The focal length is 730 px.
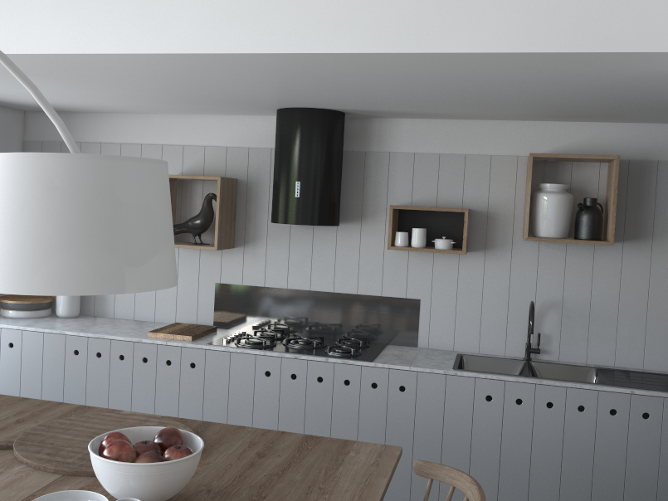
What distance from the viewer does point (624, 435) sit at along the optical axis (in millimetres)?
3756

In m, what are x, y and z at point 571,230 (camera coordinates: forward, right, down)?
(4.30, 1.38, -0.12)

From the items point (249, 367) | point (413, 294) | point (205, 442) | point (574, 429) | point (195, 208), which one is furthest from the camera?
point (195, 208)

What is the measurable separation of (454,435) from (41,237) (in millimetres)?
2947

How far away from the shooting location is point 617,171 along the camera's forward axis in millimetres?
3964

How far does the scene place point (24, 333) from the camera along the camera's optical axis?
14.8 feet

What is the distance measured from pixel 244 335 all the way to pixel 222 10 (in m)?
2.36

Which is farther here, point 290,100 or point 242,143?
point 242,143

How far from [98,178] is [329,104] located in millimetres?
2634

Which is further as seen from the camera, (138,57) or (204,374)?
(204,374)

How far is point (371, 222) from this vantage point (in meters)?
4.56

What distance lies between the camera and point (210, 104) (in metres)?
4.23

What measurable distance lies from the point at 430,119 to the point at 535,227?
3.01 feet

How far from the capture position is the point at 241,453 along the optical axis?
97.9 inches

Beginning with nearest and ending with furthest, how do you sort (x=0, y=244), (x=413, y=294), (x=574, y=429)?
(x=0, y=244)
(x=574, y=429)
(x=413, y=294)

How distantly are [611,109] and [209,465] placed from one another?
2669 millimetres

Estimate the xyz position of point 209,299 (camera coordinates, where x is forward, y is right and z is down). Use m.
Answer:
(4.83, -0.82, 0.32)

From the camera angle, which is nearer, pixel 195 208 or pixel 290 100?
pixel 290 100

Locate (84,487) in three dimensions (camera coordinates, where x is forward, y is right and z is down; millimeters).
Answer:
(2125, -723, 687)

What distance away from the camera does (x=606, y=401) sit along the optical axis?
3.76m

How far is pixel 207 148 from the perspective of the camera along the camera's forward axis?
4.78 metres

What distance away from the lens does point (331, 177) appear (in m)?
4.28

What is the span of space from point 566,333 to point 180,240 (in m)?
2.50
